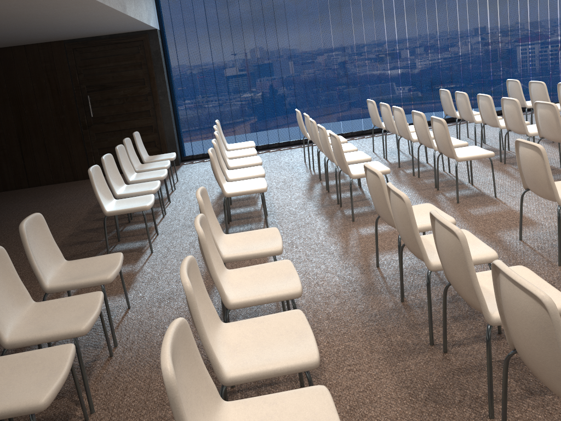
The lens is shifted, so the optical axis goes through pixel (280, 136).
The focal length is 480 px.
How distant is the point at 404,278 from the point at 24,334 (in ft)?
8.28

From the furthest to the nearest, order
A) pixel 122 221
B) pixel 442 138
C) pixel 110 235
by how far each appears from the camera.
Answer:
pixel 122 221 → pixel 110 235 → pixel 442 138

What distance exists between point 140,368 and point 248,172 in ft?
9.51

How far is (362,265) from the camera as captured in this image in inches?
154

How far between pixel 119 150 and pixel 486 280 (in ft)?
15.5

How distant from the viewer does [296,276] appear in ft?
9.36

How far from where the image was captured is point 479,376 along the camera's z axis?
8.15 ft

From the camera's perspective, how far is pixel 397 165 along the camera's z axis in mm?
6853

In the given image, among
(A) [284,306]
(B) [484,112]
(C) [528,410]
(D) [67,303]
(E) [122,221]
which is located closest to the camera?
(C) [528,410]

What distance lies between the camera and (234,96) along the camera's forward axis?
351 inches

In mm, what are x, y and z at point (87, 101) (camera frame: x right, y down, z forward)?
(-3357, -611, 8346)

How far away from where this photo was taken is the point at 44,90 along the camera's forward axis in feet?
27.2

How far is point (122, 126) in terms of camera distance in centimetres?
856

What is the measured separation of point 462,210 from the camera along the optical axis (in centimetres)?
481

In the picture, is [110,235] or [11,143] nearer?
[110,235]

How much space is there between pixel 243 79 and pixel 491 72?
4.94 m

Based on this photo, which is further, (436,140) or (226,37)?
(226,37)

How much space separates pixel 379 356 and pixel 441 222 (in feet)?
3.27

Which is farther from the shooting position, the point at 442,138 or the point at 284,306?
the point at 442,138

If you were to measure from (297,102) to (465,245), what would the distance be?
700cm

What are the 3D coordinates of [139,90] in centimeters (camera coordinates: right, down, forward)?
(-249, -82, 850)

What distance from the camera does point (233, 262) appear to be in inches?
168

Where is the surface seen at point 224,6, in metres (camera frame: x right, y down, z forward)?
(-1.00, -2.33, 8.65)
